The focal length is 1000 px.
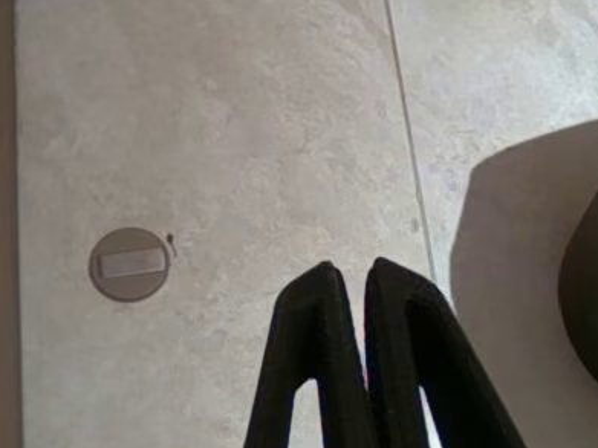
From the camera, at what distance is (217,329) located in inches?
27.87

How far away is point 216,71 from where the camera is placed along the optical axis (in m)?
0.818

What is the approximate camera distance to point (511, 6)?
869 millimetres

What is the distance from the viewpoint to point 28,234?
28.78 inches

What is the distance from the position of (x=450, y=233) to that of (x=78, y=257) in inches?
10.95

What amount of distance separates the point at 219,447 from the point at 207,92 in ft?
0.954

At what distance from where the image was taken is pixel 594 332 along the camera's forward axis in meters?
0.677

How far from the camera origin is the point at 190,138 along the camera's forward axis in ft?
2.574

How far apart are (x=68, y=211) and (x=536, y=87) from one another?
0.388 m

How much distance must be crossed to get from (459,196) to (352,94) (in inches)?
4.82

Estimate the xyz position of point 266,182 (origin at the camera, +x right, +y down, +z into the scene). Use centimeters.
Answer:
(-2.6, -3.0, 77.0)

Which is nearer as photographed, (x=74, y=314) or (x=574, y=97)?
(x=74, y=314)

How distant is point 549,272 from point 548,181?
0.080m

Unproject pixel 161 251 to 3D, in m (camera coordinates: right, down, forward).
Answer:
(-0.103, 0.021, 0.734)

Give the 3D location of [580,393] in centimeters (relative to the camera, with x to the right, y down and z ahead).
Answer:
(19.8, 12.1, 70.1)

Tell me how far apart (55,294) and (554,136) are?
407 millimetres

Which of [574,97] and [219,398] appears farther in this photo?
[574,97]

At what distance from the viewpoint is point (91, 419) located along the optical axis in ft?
2.190

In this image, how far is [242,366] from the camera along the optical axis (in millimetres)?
699

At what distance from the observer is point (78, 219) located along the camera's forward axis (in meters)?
0.742
